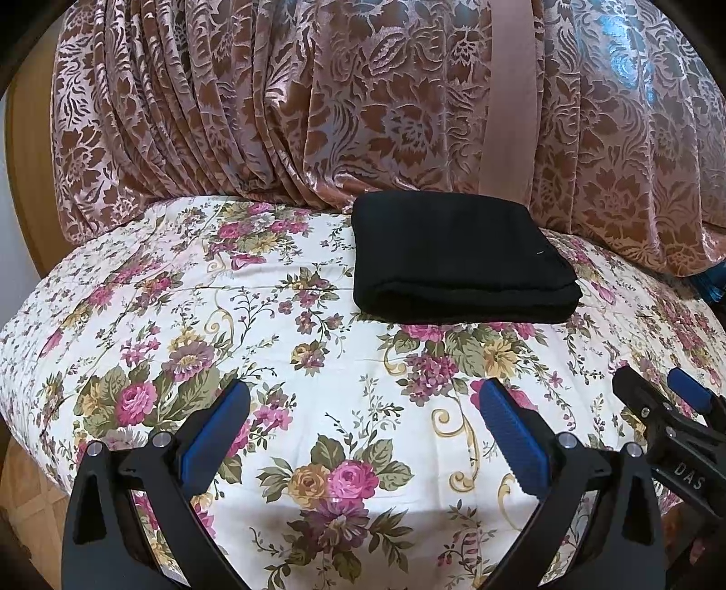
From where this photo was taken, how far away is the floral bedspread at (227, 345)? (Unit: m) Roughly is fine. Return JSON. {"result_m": 0.26}
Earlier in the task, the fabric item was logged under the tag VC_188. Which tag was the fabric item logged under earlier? VC_188
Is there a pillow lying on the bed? No, there isn't.
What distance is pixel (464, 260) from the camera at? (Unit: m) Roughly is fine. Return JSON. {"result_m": 0.28}
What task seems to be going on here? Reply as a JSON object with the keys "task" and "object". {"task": "folding or handling cloth", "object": "black fabric item"}
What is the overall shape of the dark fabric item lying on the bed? It is roughly rectangular.
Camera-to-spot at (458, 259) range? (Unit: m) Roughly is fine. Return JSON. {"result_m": 0.28}
